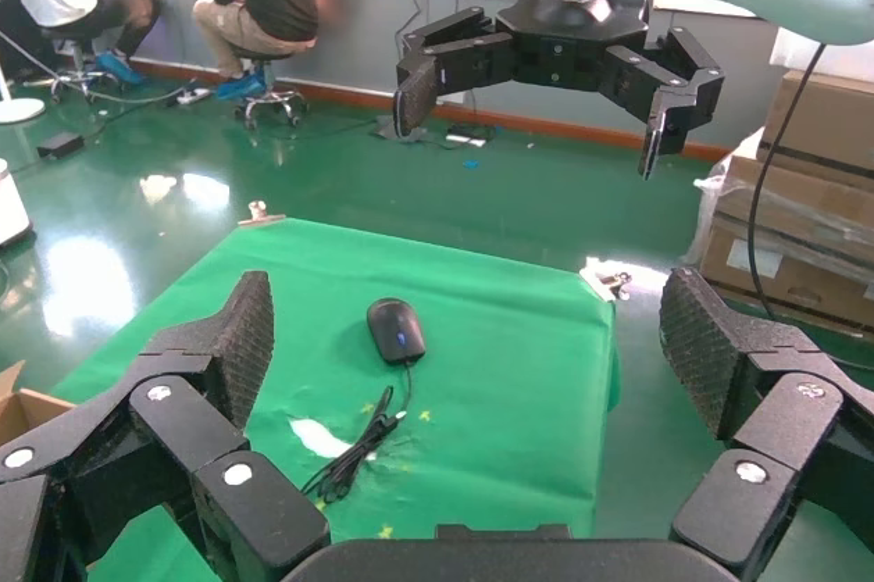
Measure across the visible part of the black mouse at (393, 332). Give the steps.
True size ≈ 5.8 cm
Edges: (374, 340), (419, 322)
Apparent size = √((419 − 374)² + (340 − 322)²) = 48 px
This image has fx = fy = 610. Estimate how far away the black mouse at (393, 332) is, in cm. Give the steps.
Depth = focal length × true size / apparent size = 610 × 5.8 / 48 = 73.7 cm
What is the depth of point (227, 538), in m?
0.082
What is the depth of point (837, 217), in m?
1.681
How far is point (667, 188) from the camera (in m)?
2.697
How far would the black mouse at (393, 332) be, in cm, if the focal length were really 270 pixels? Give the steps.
Depth = focal length × true size / apparent size = 270 × 5.8 / 48 = 32.6 cm
